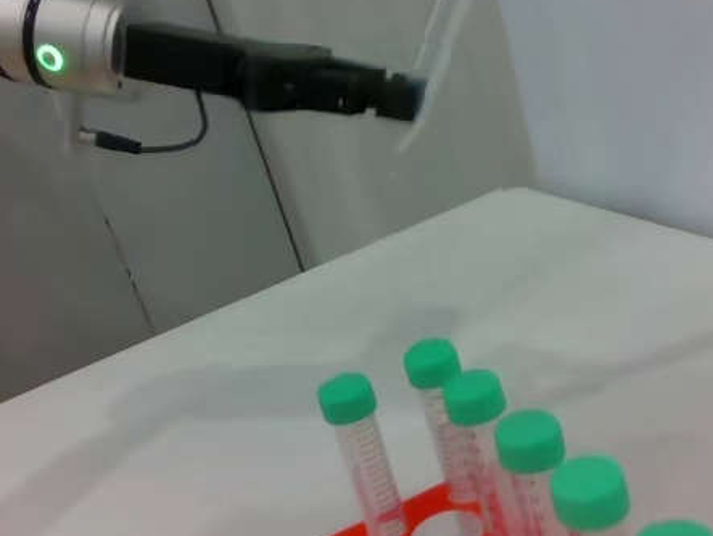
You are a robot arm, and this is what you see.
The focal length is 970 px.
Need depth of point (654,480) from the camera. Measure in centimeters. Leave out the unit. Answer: 46.9
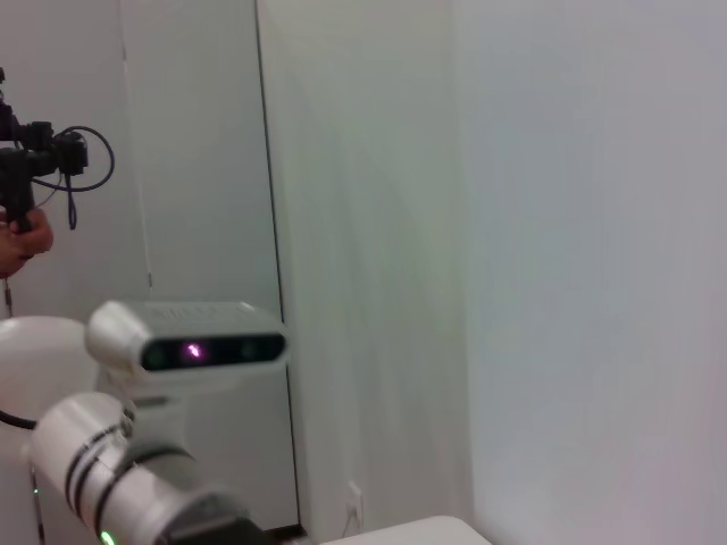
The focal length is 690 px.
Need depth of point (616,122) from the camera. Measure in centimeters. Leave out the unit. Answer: 54.8
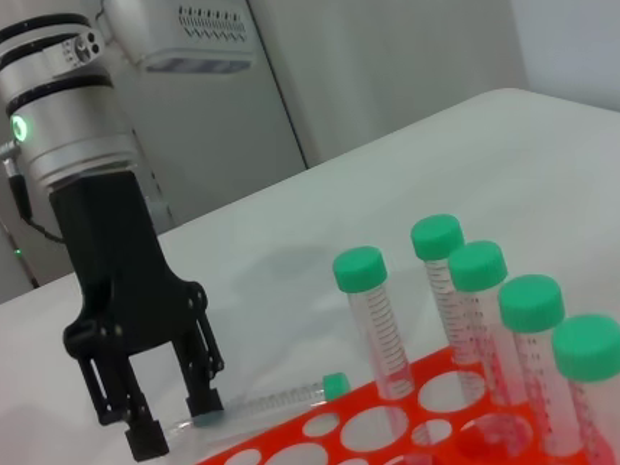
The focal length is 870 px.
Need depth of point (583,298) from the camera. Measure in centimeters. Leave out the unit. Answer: 51.1
